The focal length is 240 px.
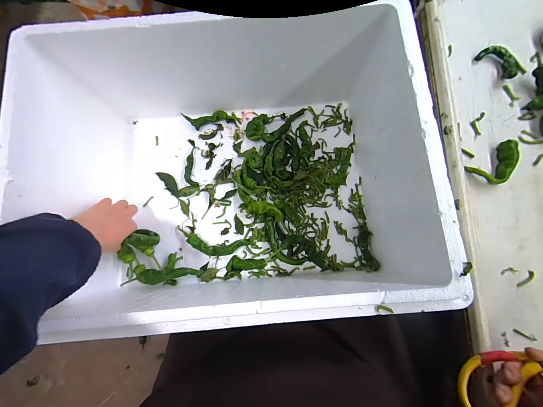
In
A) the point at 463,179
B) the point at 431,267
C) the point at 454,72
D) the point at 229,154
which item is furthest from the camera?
the point at 229,154

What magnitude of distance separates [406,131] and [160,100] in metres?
0.486

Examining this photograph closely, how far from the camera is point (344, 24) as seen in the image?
1.240ft

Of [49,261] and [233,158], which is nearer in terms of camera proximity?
[49,261]

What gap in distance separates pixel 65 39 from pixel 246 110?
0.334 metres

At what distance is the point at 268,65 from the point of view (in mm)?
449

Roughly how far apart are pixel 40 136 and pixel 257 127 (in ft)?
1.236

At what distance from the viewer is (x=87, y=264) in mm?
316

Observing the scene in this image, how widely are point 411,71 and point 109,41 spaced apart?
45.9 cm

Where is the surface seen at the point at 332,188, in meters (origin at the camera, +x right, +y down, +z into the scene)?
(0.137, -0.035, 0.549)

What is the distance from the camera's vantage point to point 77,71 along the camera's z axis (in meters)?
0.418

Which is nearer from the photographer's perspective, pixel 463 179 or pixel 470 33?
pixel 463 179

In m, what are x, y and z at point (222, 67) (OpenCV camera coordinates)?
(-0.093, -0.255, 0.458)

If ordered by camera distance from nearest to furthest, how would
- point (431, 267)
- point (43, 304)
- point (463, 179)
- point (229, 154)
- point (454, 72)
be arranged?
point (43, 304), point (431, 267), point (463, 179), point (454, 72), point (229, 154)

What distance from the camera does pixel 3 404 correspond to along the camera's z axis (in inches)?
38.26

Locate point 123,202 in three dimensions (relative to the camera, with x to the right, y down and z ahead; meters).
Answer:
(-0.294, -0.001, 0.483)

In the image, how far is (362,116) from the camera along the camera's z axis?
1.648 ft

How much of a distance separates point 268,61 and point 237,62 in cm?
5.6

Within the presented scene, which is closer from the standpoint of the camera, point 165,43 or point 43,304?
point 43,304

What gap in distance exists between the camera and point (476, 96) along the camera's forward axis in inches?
16.66

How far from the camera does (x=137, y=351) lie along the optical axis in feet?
3.531

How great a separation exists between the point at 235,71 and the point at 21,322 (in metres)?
0.462

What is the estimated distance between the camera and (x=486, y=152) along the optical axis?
1.322 ft
